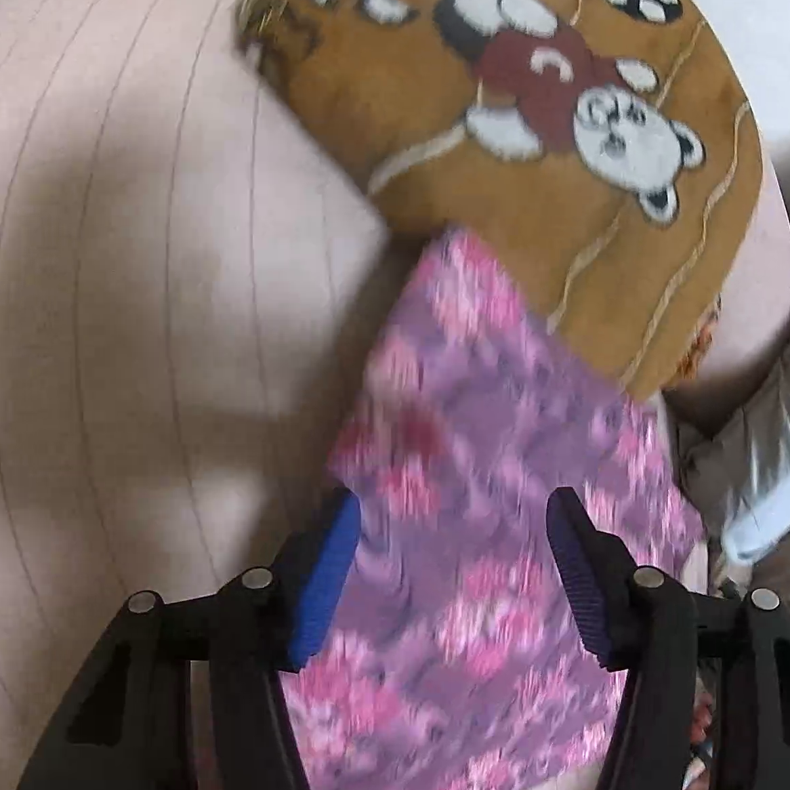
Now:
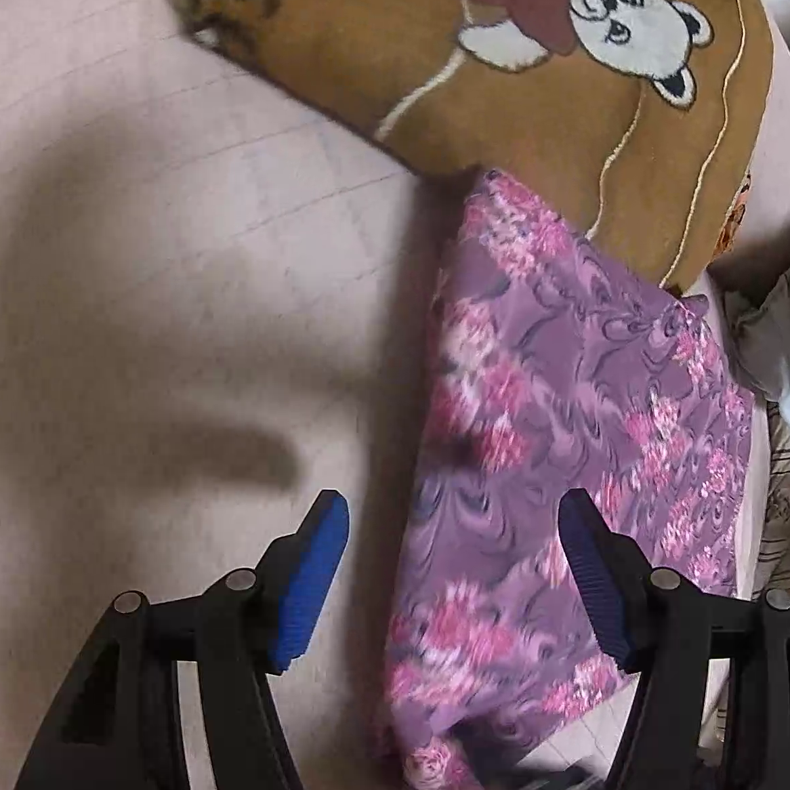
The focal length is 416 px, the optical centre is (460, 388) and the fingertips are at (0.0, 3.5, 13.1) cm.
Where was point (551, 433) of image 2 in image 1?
[466, 499]
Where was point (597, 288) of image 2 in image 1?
[540, 368]
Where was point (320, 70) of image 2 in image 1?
[336, 112]
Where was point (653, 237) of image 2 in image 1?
[610, 343]
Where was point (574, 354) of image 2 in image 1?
[505, 426]
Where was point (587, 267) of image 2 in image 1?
[532, 344]
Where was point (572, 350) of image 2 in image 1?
[502, 421]
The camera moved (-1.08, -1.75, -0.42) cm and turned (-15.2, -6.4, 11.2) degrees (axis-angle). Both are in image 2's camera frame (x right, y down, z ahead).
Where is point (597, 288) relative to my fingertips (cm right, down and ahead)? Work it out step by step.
In image 1: (540, 368)
Lens distortion: too large to triangulate
Depth by eye ≈ 18.8 cm
Right of the camera ≈ 6.6 cm
Down from the camera ≈ -4.8 cm
Offset = (right, down, depth) - fingertips = (6.6, -4.8, 18.8) - (0.0, 3.5, 13.1) = (6.6, -8.3, 5.7) cm
If I closed now, would that point be between the fingertips? no
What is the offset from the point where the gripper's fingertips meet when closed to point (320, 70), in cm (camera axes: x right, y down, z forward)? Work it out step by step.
In image 1: (336, 112)
Lens distortion: too large to triangulate
Depth by eye ≈ 13.4 cm
Right of the camera ≈ -6.1 cm
Down from the camera ≈ -13.9 cm
Offset = (right, down, depth) - fingertips = (-6.1, -13.9, 13.4) - (0.0, 3.5, 13.1) = (-6.1, -17.4, 0.3) cm
If I closed now, would that point be between the fingertips? no
